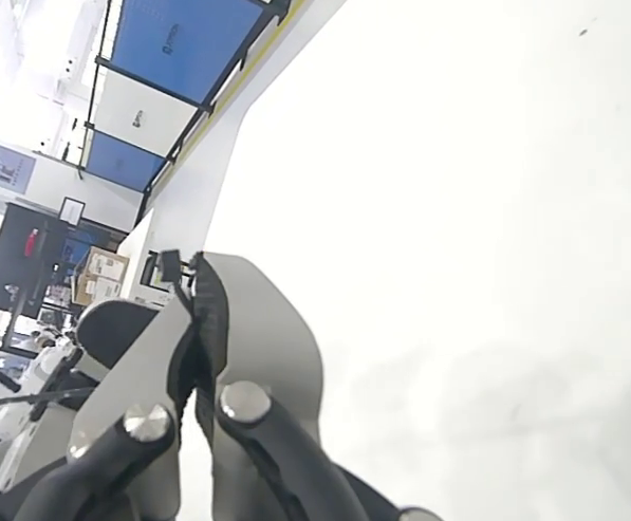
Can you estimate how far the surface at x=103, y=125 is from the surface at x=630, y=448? 502.9 centimeters
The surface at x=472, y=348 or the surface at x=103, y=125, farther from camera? The surface at x=103, y=125
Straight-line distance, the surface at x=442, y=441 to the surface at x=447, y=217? 12.5 centimeters
